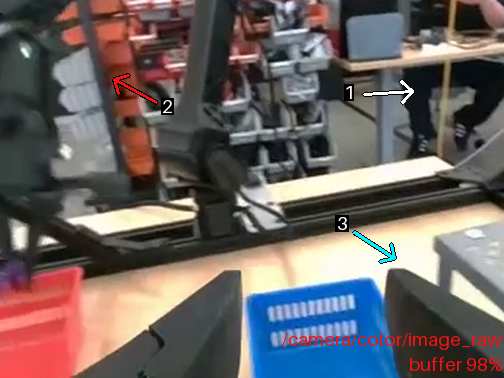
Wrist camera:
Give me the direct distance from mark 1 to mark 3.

Roughly 239 cm

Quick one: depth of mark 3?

Roughly 53 cm

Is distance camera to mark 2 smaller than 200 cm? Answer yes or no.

No

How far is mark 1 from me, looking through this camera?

Roughly 271 cm

